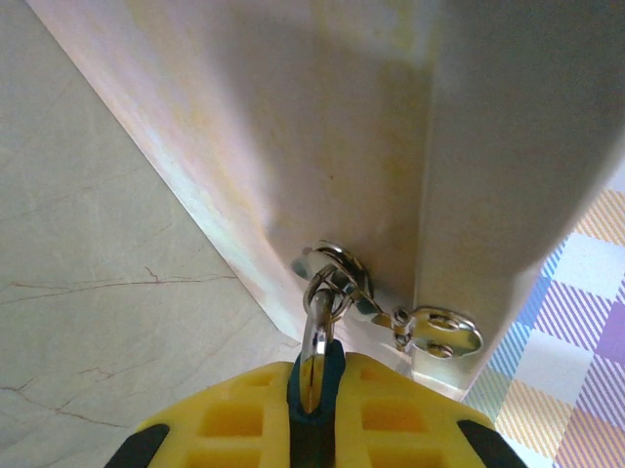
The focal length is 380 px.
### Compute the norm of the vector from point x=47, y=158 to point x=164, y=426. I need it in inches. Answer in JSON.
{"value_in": 2.2}

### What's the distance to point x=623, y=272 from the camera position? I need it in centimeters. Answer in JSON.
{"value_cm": 59.8}

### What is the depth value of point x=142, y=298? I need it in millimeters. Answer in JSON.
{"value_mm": 107}

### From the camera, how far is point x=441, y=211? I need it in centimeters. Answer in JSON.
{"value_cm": 5.2}

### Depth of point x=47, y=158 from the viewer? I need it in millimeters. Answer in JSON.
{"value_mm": 73}

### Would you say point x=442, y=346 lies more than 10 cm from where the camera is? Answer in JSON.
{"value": false}

